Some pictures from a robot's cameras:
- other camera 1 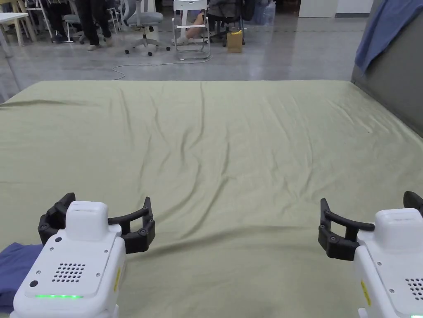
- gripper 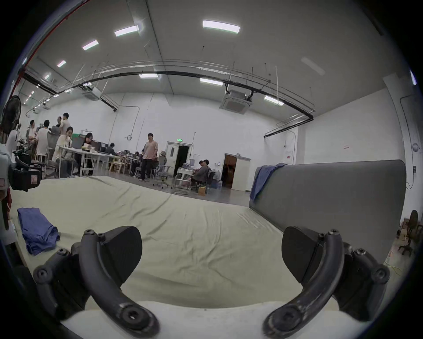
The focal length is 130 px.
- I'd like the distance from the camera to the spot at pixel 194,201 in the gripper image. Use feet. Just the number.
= 4.2
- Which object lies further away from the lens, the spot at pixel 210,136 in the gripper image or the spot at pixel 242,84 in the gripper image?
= spot at pixel 210,136 in the gripper image
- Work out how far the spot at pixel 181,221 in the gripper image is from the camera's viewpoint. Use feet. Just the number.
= 2.4
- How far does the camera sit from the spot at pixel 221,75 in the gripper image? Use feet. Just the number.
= 15.0
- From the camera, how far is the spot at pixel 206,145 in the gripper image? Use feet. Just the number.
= 23.9
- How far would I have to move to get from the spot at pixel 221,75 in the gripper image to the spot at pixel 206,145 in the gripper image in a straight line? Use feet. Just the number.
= 12.9
